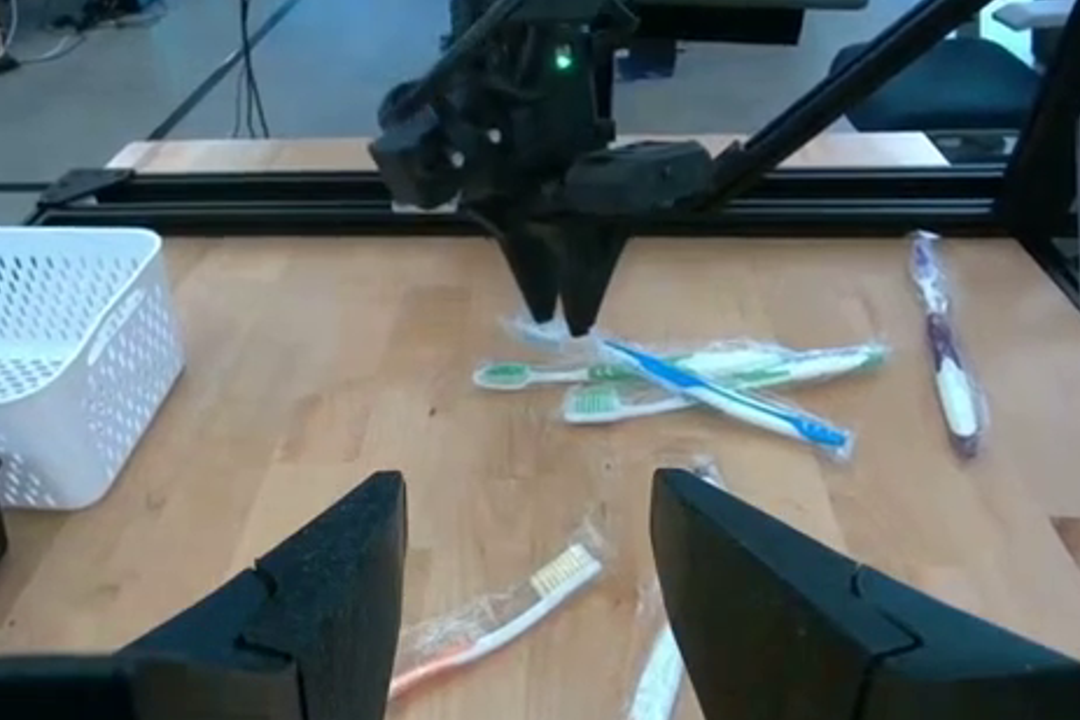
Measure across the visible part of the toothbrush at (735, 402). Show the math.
Real span ≈ 13.4 cm
Edge pixels: (608, 353), (849, 447)
Span in pixels = √((849 - 608)² + (447 - 353)²) = 259 px
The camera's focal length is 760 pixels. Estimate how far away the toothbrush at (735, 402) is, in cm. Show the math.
Distance = focal length · real span / span in pixels = 760 · 13.4 / 259 = 39.3 cm
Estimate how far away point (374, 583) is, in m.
0.082
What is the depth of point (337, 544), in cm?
8.0
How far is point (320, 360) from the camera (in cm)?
46.5
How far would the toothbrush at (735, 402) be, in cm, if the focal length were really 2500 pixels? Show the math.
Distance = focal length · real span / span in pixels = 2500 · 13.4 / 259 = 129.3 cm
